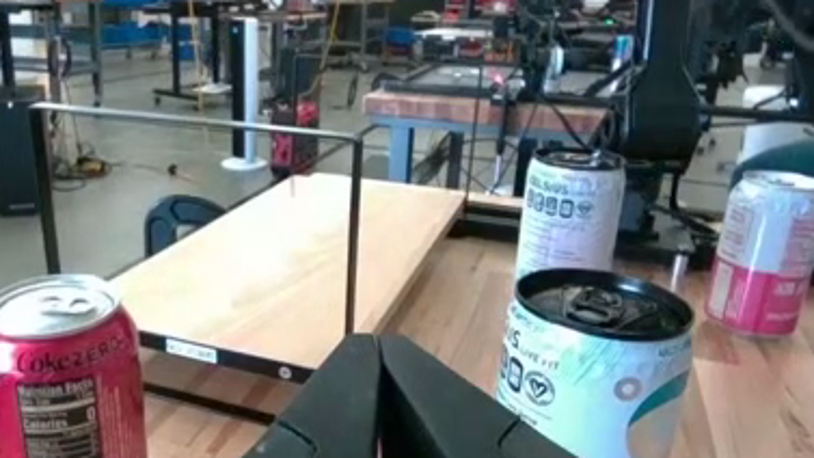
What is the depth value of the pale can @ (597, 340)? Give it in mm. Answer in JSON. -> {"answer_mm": 205}
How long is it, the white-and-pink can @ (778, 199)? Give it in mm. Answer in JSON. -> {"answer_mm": 128}
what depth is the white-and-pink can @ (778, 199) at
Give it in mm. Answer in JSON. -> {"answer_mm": 516}
